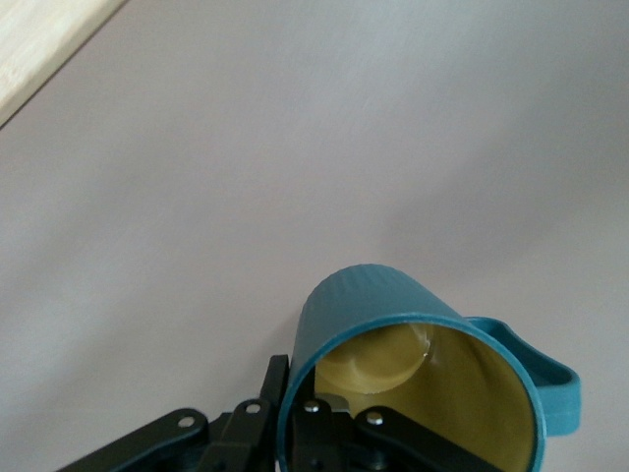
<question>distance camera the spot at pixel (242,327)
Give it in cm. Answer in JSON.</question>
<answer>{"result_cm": 33.1}</answer>
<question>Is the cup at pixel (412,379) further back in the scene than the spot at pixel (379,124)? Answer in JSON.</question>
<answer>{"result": false}</answer>
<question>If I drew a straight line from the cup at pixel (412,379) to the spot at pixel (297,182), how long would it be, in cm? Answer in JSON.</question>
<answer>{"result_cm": 18.3}</answer>
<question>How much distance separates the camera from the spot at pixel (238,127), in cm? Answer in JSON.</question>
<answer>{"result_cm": 30.9}</answer>
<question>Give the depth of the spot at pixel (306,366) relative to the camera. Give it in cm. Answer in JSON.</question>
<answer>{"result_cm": 11.8}</answer>
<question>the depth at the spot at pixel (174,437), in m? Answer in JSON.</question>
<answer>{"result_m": 0.102}</answer>
